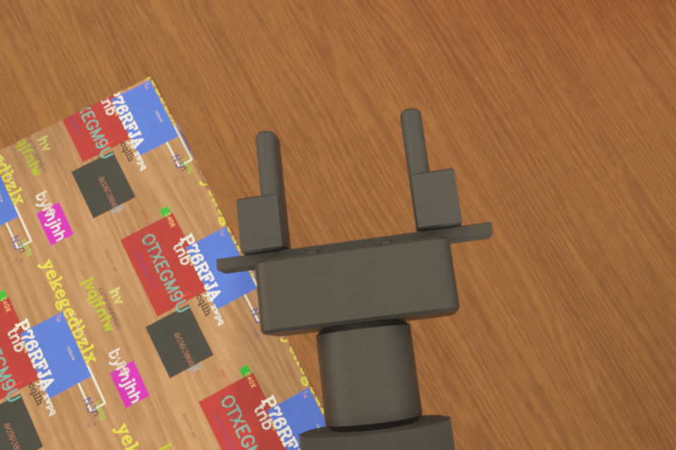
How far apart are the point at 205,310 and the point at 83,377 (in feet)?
0.386

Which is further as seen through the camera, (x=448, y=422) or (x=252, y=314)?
(x=252, y=314)

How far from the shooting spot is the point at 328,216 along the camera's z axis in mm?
1503

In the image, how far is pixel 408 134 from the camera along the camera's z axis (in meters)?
0.314

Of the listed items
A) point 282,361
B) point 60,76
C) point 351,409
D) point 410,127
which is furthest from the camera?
point 60,76

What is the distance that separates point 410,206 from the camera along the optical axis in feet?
4.945

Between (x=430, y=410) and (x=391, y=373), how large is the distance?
3.928ft

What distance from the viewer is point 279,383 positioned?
561 mm

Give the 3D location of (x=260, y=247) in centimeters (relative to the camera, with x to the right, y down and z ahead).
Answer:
(-3.7, 1.1, 31.1)

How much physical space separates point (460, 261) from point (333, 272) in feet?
4.015

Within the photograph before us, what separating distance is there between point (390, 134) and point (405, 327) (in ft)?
4.181

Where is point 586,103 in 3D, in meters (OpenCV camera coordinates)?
(0.592, -0.290, 1.555)

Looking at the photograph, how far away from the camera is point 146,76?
61.82 inches

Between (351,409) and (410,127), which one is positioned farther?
(410,127)

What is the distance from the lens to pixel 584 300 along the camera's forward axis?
1.464 metres

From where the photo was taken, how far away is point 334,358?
0.948 feet

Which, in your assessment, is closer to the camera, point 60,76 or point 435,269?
point 435,269

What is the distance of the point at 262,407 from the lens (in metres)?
0.557

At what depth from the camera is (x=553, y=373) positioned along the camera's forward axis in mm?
1434

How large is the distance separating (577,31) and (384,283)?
1.505m

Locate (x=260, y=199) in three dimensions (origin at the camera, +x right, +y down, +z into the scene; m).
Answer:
(-0.038, -0.012, 0.315)

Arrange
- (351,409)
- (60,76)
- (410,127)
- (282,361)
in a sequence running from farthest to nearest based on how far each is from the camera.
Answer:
(60,76) > (282,361) > (410,127) > (351,409)

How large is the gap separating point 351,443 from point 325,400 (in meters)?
0.031
